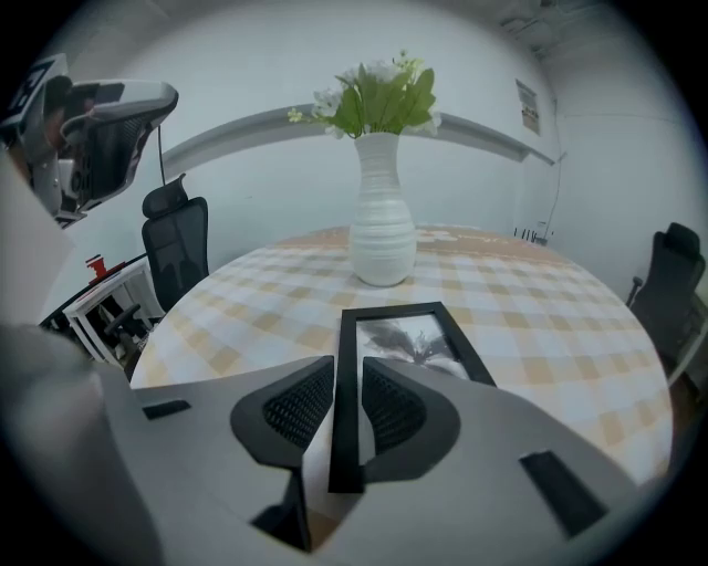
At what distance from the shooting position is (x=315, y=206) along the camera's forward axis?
111.5 centimetres

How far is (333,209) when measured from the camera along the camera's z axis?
1.141m

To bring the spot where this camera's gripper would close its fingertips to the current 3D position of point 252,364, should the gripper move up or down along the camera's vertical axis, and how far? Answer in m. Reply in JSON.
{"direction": "down", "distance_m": 0.030}

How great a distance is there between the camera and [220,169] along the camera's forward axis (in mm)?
886

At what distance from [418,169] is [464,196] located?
49.7 cm

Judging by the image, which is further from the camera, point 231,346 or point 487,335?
point 231,346

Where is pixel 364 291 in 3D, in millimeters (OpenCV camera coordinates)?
(19, 20, 236)

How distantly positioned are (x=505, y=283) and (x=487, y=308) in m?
0.091

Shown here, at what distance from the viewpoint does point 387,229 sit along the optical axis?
195 mm

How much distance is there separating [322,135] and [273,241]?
2.712ft

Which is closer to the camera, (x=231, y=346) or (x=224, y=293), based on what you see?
(x=231, y=346)

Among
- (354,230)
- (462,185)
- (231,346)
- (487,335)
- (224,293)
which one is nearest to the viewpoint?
(487,335)

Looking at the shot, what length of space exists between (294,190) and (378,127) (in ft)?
3.529

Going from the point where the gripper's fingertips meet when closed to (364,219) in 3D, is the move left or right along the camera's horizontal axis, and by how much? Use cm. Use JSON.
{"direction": "right", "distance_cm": 2.3}

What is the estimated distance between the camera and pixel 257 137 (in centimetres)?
84.3

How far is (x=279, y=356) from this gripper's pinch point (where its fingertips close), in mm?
75

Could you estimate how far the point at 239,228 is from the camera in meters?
1.088

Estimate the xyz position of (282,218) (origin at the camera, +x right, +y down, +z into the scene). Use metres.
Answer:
(-0.494, -0.427, 1.116)

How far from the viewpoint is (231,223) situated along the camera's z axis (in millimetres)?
1065

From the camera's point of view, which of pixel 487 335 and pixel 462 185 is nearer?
pixel 487 335

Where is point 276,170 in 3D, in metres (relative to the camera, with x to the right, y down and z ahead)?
(-0.514, -0.730, 0.971)

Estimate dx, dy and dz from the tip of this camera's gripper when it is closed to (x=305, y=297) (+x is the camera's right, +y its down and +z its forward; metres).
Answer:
(-0.058, -0.024, 0.128)

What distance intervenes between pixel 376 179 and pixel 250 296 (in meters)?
0.258

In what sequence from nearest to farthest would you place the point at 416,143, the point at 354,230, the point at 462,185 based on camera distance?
the point at 354,230, the point at 416,143, the point at 462,185

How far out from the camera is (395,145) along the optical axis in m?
0.171

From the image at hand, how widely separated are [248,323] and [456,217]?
63.95 inches

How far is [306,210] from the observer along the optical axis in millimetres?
1120
